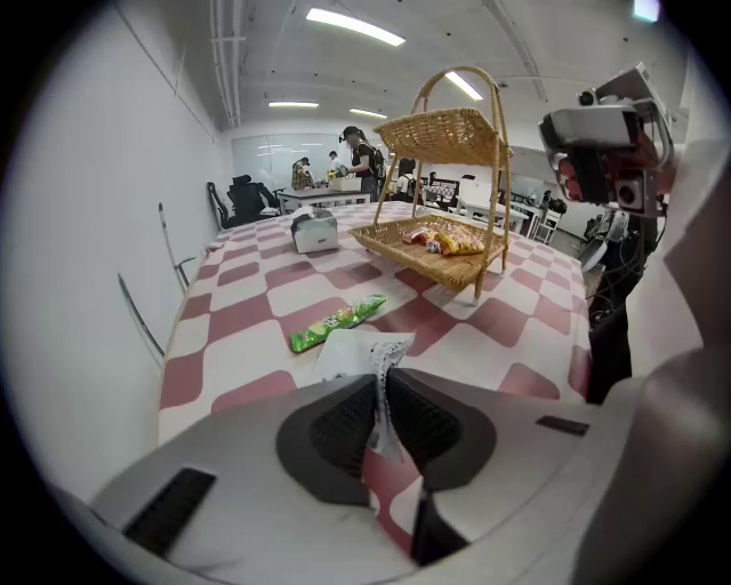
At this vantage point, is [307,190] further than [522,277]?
Yes

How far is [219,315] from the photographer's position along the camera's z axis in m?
0.181

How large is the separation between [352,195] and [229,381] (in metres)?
1.822

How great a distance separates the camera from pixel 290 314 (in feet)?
0.636

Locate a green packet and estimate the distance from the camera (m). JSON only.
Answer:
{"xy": [336, 323], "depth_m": 0.166}

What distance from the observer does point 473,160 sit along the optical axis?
0.628 ft

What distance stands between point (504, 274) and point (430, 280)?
16.5cm

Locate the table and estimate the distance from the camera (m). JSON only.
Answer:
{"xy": [240, 309], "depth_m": 0.195}

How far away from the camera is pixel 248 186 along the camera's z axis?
2.191 meters

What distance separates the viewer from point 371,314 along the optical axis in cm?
20.1

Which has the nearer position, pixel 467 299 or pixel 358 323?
pixel 358 323

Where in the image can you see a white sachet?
(356,351)

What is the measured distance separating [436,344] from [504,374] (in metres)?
0.073

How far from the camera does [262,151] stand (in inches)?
131.17

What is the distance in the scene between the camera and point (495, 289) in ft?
0.819

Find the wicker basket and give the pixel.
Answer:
[394, 248]

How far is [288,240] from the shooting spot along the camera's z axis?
41.3cm

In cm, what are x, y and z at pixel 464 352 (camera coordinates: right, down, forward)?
(8.6, 6.6, 15.7)

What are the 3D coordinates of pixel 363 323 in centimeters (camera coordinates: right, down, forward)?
(-1.6, 4.1, 18.8)

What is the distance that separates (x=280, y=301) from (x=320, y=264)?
0.110 metres

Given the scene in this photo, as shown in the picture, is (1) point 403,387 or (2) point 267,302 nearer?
(1) point 403,387
